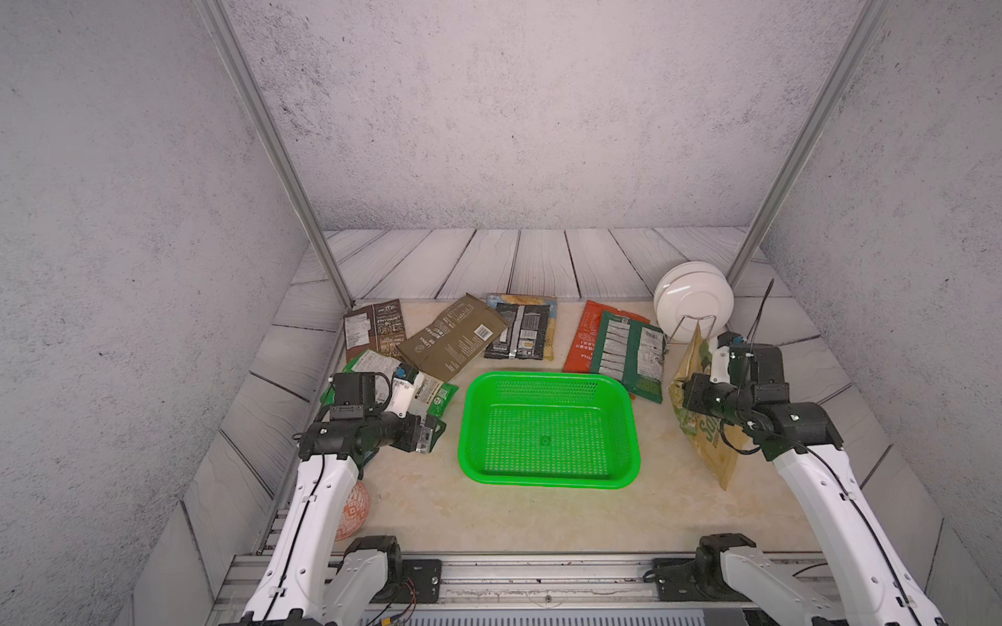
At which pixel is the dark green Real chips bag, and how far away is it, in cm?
(630, 349), 108.4 cm
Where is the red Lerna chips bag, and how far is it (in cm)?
(580, 358), 107.7 cm
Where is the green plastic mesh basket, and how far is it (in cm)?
(551, 429), 95.0 cm
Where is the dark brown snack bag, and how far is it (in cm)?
(372, 326), 114.9 cm
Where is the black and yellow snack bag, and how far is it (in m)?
(531, 318), 1.125 m
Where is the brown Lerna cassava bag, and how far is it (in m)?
(443, 346), 1.088 m
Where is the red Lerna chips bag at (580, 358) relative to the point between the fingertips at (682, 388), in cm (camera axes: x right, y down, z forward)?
-14.4, -3.4, 31.6
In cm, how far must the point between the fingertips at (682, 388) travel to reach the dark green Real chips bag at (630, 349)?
32.8
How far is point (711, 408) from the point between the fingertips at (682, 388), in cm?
12.7
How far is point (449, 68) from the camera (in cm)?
79.7
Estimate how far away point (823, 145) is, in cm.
86.0
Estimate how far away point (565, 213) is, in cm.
104.1
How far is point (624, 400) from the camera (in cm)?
90.0
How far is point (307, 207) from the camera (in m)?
1.003
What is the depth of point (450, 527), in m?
0.814
